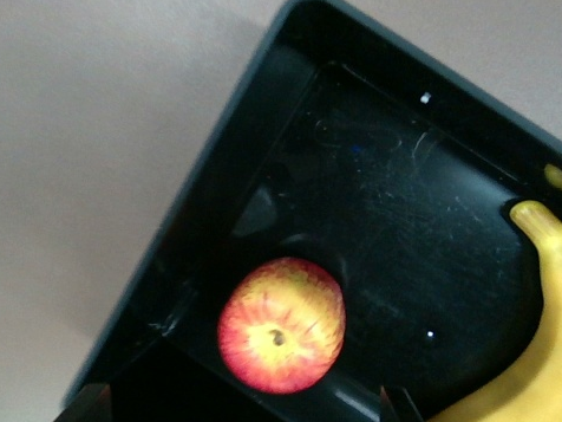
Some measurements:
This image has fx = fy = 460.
After rotating the image 360 degrees, is the banana on the right or left of the apple? -> Right
If you subtract the horizontal image position of the apple from that of the banana, measured from the left edge, is the result positive? -> Yes
